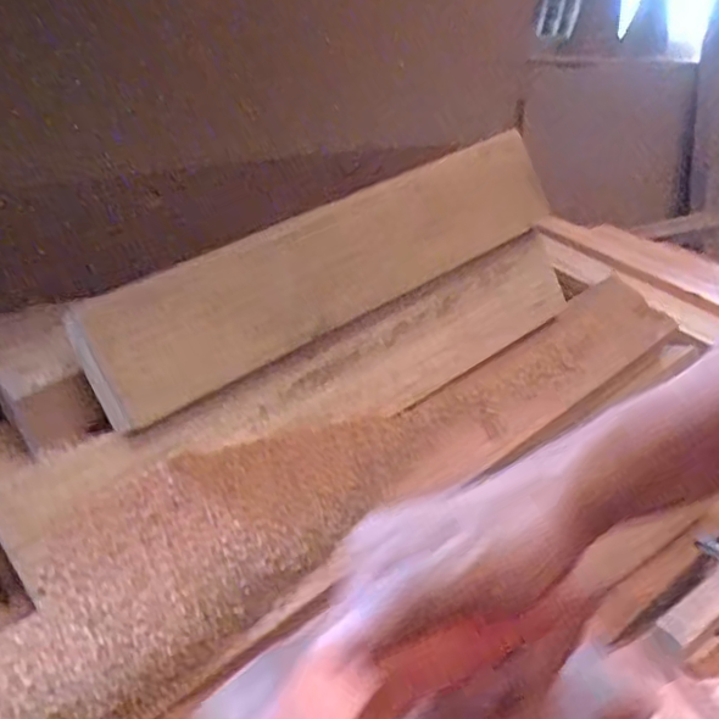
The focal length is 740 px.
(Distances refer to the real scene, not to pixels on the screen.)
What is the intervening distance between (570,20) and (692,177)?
66.4 cm

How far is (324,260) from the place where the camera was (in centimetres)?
74.2

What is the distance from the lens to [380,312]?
786 mm

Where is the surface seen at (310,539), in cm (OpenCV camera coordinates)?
(-4.6, 16.6, 68.5)

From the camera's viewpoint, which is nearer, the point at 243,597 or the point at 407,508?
the point at 407,508

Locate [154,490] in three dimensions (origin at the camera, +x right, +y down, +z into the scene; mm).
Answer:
(-180, 115, 652)

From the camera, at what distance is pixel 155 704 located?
1.874 ft

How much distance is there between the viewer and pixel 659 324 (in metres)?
1.00

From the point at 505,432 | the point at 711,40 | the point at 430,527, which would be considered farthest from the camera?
the point at 711,40

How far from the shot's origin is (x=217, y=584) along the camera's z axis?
62.5 cm

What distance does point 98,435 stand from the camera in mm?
680

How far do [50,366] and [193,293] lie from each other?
0.16m

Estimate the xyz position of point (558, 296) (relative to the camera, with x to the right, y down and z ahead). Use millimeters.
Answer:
(255, -80, 948)

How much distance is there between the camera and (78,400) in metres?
0.68

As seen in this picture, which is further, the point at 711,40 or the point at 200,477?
the point at 711,40

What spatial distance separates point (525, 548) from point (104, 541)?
43.2 cm

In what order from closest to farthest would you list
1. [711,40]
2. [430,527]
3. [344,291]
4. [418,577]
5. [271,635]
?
[418,577] < [430,527] < [271,635] < [344,291] < [711,40]

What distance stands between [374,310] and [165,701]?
411mm

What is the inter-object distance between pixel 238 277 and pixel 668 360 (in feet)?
2.20

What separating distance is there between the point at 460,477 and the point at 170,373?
1.080ft

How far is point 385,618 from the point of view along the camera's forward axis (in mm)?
259

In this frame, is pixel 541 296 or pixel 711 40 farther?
pixel 711 40

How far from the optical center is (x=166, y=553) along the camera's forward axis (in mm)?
623
